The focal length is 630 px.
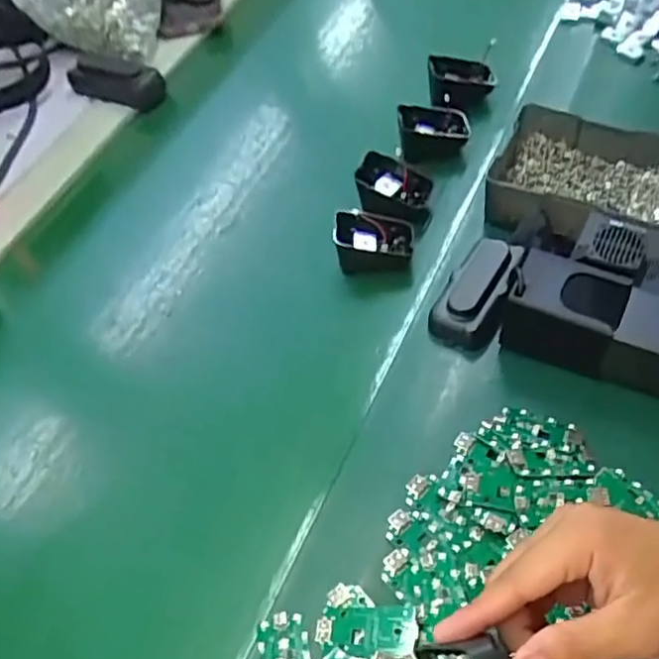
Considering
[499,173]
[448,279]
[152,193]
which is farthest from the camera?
[152,193]

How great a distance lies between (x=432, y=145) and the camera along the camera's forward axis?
669 mm

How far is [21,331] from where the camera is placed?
2.465 feet

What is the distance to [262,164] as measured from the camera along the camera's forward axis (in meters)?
0.72

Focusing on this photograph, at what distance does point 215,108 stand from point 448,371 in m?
0.50

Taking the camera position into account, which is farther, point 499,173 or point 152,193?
point 152,193

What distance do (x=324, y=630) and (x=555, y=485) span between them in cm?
18.2

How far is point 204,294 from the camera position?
0.60 m

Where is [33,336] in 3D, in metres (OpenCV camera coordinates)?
(-0.308, 0.021, 0.764)

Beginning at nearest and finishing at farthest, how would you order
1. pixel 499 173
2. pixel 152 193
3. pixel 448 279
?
pixel 448 279
pixel 499 173
pixel 152 193

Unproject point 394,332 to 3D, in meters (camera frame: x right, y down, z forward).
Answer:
(0.063, 0.008, 0.573)

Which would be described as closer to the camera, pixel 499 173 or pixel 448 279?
pixel 448 279

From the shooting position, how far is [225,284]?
606 mm

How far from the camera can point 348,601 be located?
384mm

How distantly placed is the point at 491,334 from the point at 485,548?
176mm

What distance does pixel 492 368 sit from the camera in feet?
1.63

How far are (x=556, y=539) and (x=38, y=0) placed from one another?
87.6 cm

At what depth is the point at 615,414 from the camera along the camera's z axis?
45.1 centimetres

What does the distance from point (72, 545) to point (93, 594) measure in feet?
0.18

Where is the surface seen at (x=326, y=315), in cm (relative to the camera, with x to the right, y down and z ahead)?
(0.3, -0.6, 59.8)

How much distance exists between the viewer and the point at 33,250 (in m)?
0.79

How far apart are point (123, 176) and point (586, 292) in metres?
0.58
